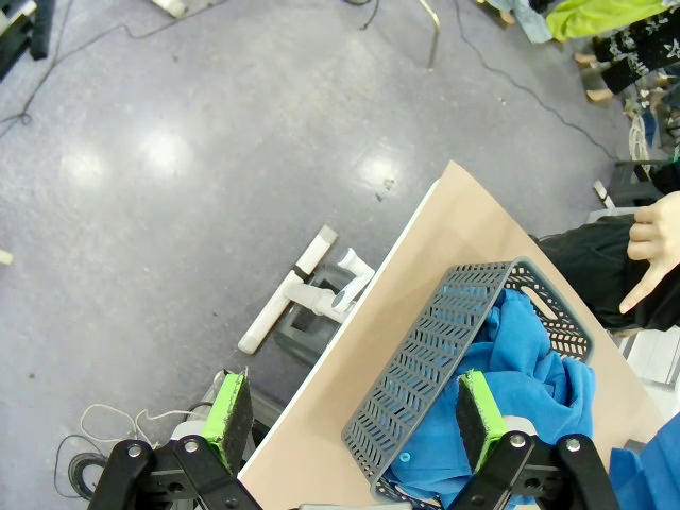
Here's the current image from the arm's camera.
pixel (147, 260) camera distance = 45.0 in.
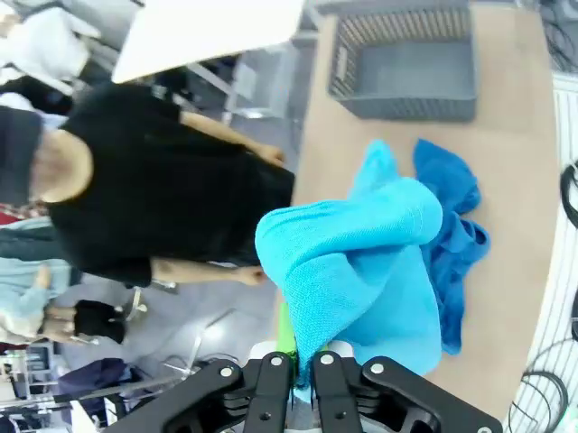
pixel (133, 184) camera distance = 24.8 in.
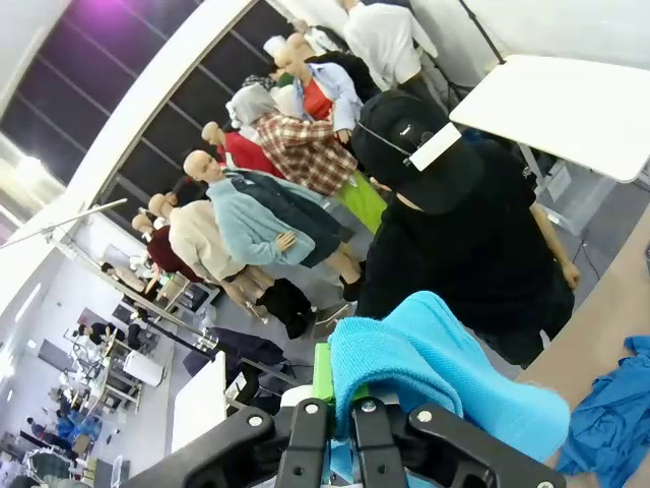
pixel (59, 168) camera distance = 75.2 in.
